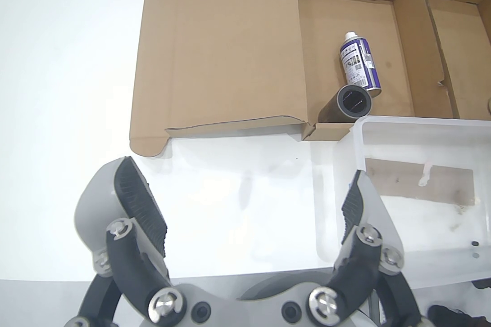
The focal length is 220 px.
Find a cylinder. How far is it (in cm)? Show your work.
Pixel: (351, 103)
Edge pixels: (344, 86), (344, 122)
Apparent span = 122 - 86 = 36 px
Real span ≈ 5.0 cm
Depth = focal length · real span / apparent span = 220 · 5.0 / 36 = 30.6 cm
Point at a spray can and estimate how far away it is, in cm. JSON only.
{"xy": [359, 69], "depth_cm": 32.8}
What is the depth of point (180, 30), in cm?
36.2
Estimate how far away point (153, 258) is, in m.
0.084
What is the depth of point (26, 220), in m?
0.312
